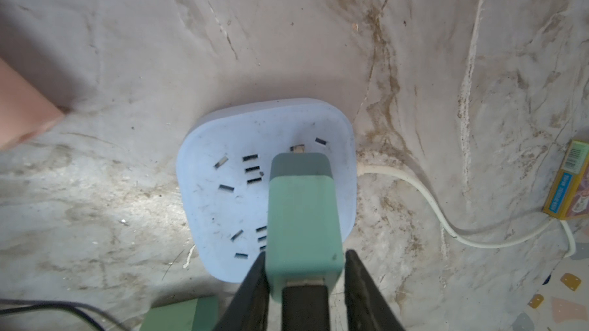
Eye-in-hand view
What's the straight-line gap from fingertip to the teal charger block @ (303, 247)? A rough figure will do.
3 cm.
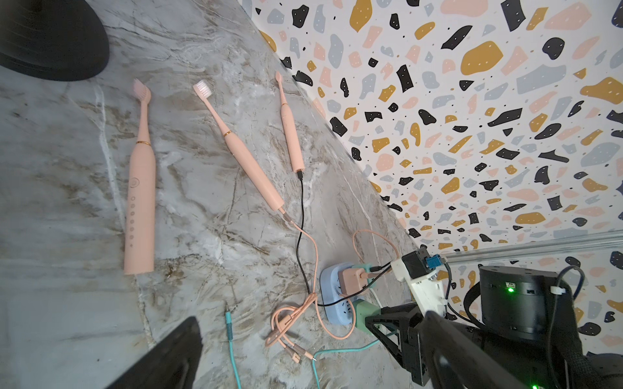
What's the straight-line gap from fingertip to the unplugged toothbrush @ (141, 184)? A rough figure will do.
23 cm.
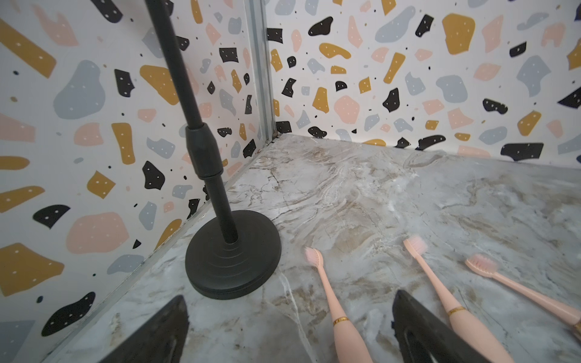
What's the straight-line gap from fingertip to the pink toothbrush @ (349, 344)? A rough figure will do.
10 cm.
